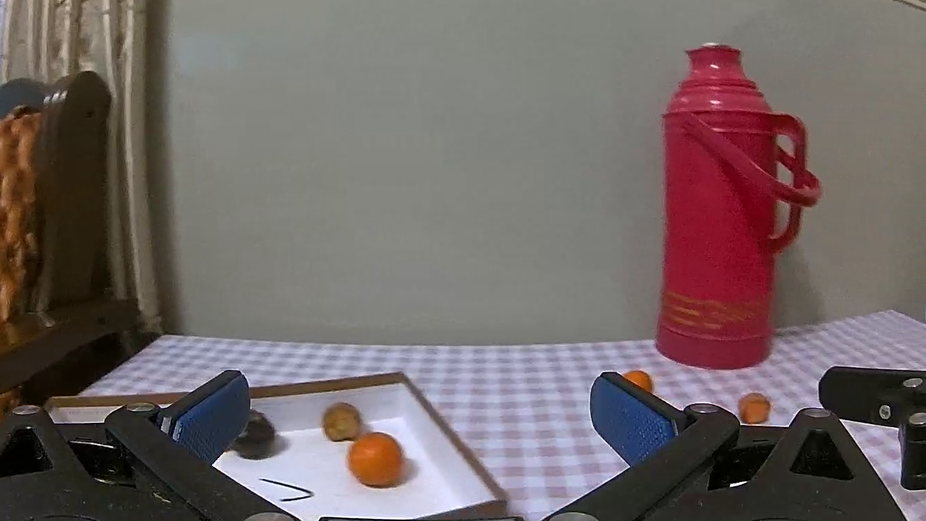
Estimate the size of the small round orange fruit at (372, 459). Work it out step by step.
Actual size ≈ 3.9 cm
Endpoints: (347, 459), (403, 459)
Size in pixels = 403 - 347 = 56 px
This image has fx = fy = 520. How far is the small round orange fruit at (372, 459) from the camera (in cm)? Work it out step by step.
Distance = focal length × actual size / size in pixels = 520 × 3.9 / 56 = 36.2 cm
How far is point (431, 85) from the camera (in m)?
0.648
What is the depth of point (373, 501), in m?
0.325
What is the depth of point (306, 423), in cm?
42.3
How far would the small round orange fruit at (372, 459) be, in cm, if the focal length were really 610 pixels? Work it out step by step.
Distance = focal length × actual size / size in pixels = 610 × 3.9 / 56 = 42.5 cm
